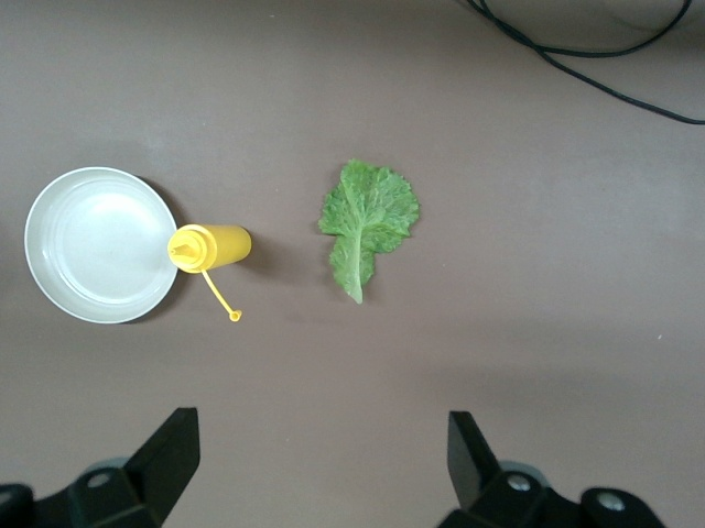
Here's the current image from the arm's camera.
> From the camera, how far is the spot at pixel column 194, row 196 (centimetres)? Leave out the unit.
55.0
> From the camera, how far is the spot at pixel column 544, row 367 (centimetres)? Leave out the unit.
56.2
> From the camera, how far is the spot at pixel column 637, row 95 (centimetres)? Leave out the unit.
52.4
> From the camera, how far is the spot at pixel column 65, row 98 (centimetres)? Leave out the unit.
54.0
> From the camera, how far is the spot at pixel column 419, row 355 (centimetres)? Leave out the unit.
56.5
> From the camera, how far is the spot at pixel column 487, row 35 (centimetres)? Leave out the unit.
52.1
